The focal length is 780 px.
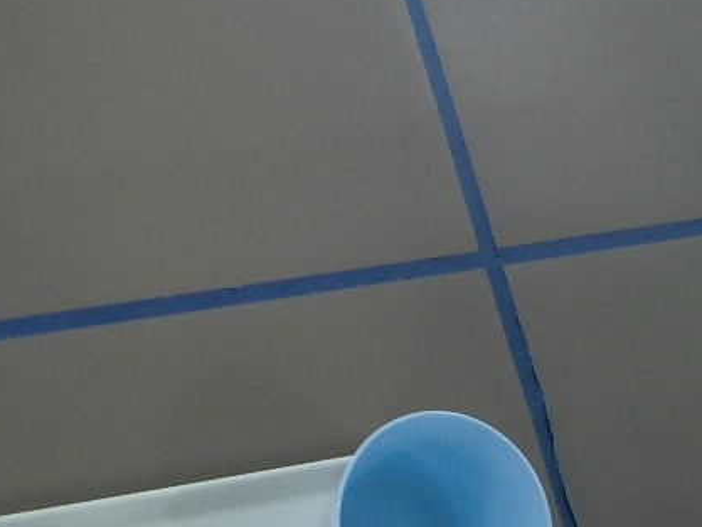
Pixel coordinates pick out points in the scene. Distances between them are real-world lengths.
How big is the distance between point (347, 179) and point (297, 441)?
140mm

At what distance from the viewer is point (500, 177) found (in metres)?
0.43

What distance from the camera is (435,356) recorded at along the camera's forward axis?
386 mm

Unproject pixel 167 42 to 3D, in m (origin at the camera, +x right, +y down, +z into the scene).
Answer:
(-0.102, -0.122, 0.427)

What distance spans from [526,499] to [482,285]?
5.36 inches

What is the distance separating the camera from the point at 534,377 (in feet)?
1.28

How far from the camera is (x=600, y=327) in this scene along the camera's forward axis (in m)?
0.41

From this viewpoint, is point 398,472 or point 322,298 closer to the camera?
point 398,472

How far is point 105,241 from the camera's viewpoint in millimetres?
378

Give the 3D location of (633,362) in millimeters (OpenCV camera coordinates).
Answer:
(141, 50, 403)

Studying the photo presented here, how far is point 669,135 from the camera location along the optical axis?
0.46 meters

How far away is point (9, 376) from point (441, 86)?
27.5 centimetres

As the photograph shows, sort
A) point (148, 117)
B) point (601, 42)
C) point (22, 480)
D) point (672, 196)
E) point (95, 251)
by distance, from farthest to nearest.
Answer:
1. point (601, 42)
2. point (672, 196)
3. point (148, 117)
4. point (95, 251)
5. point (22, 480)

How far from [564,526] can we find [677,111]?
0.25 metres

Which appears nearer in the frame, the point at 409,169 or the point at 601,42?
the point at 409,169

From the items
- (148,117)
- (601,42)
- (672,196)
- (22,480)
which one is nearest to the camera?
(22,480)

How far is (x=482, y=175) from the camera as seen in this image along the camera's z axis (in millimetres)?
430

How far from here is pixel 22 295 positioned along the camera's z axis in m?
0.36

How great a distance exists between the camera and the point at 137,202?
389mm

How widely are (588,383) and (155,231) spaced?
22.7 centimetres

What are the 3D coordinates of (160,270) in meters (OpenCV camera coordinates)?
(-0.093, 0.003, 0.378)

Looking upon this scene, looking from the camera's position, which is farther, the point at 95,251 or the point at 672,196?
the point at 672,196

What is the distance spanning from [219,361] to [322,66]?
0.587 ft
